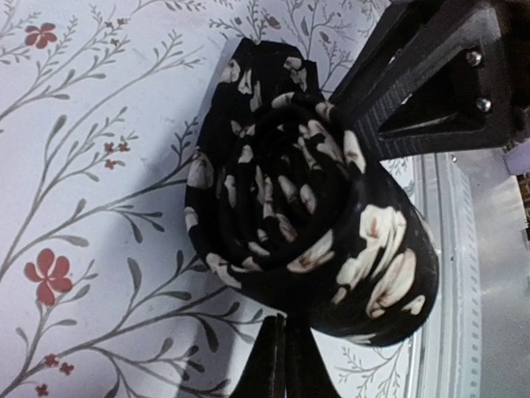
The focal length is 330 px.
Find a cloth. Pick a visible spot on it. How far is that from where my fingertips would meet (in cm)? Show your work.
Where the fingertips would meet: at (285, 328), depth ≈ 9.4 cm
Cloth: at (291, 223), depth ≈ 9.1 cm
Forward = object depth - fingertip depth = 9.1 - 9.4 = -0.3 cm
Right of the fingertips ≈ 0.1 cm
Down from the fingertips ≈ -3.5 cm
Straight-line distance = sqrt(forward^2 + right^2 + down^2) = sqrt((-0.3)^2 + 0.1^2 + (-3.5)^2) = 3.5 cm
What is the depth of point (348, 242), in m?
0.071
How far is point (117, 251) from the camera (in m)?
0.092
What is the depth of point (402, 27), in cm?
13.7
